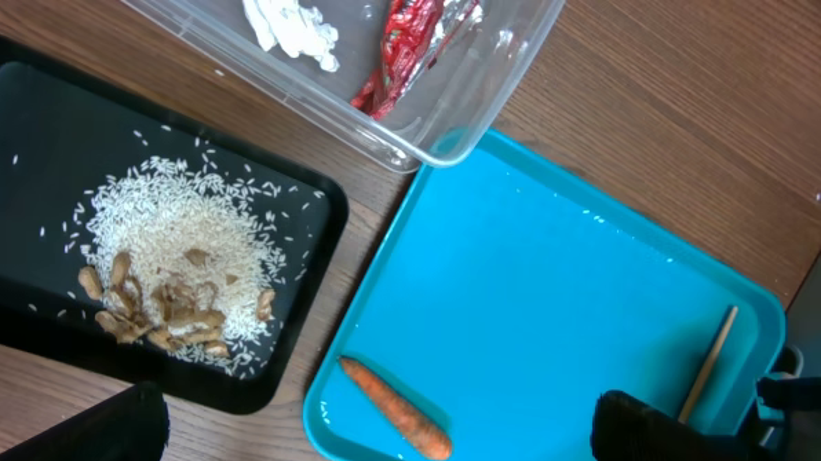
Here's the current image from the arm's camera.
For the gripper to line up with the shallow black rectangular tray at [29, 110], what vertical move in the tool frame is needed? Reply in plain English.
Target offset 2.3 cm up.
